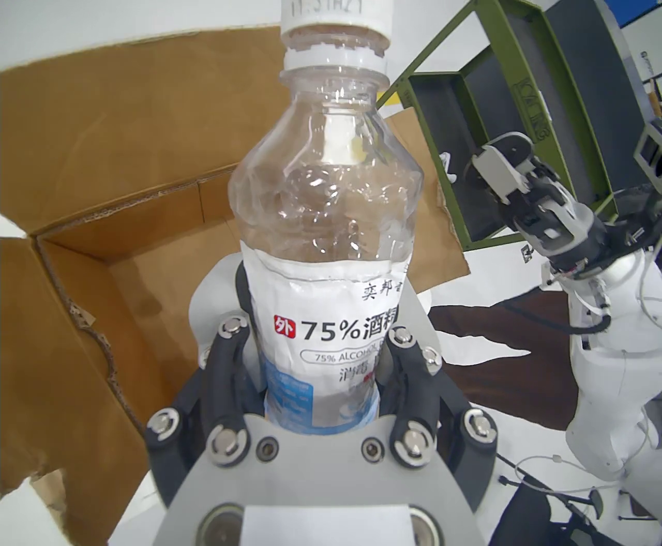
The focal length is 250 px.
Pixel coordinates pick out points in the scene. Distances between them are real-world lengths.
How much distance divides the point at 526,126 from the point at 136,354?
0.964 m

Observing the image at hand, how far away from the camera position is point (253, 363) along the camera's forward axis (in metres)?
0.089

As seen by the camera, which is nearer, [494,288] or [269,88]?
[269,88]

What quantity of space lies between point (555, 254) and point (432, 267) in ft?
0.429

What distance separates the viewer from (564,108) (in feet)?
2.411

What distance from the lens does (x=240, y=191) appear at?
0.229 feet

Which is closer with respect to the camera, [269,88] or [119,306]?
[269,88]

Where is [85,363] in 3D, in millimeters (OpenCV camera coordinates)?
(-204, 76, 200)

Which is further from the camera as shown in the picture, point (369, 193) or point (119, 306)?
point (119, 306)

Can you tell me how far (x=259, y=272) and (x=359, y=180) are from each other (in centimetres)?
3.8

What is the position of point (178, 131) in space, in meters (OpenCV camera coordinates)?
(-0.123, -0.124, 0.204)

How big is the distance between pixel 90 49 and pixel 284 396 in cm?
22.7

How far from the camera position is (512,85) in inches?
23.37

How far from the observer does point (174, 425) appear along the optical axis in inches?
2.65

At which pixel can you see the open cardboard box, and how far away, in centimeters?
(104, 155), 18.6 centimeters

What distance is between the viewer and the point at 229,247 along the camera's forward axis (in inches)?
16.18

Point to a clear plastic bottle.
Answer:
(326,207)

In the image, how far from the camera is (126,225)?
0.263 metres

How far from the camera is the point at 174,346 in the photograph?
1.204 ft
